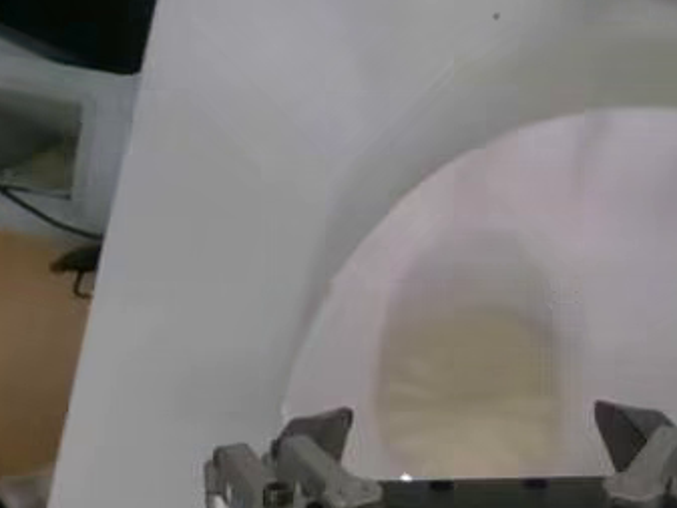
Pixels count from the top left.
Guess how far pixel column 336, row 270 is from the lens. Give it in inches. 12.2 in
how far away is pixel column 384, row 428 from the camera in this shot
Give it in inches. 11.4 in
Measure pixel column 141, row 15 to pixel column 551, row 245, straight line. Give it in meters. 0.774 m
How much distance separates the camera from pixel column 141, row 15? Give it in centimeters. 91.5 cm
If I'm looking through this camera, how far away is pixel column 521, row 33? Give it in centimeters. 30.6 cm
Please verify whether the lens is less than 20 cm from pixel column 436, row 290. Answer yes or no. No
